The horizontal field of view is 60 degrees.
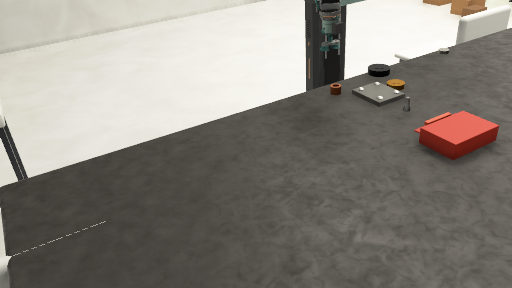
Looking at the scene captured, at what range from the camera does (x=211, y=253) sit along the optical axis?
3.137 feet

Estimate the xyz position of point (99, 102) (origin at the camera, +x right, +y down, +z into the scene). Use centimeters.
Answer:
(-127.6, -33.8, 362.4)

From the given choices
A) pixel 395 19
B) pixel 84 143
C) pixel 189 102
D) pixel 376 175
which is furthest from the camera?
pixel 395 19

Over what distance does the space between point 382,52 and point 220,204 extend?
11.442 ft

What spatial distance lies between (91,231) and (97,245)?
0.058 meters

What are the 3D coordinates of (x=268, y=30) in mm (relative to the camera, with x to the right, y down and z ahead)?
(143, -1297, 5080)

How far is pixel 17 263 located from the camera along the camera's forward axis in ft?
3.185

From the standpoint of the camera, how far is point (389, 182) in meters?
1.133

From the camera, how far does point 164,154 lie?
1332 millimetres

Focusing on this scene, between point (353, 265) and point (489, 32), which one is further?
point (489, 32)

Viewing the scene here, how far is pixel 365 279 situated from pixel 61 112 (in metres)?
3.207

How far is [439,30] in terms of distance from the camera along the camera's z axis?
4.643 meters

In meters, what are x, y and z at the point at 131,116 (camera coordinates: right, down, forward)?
(-0.939, -0.207, 3.352)

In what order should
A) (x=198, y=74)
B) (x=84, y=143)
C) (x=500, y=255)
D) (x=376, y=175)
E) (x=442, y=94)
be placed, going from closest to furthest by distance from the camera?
(x=500, y=255) < (x=376, y=175) < (x=442, y=94) < (x=84, y=143) < (x=198, y=74)

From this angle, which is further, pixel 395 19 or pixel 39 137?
pixel 395 19

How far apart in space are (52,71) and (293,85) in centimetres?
242.9

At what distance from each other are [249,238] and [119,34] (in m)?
4.924

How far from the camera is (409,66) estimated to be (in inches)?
71.04

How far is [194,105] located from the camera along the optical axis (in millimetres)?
3445

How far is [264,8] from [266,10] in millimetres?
121

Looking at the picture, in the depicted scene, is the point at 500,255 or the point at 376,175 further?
the point at 376,175

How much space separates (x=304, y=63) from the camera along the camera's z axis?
4075mm

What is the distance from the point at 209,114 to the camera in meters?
3.289
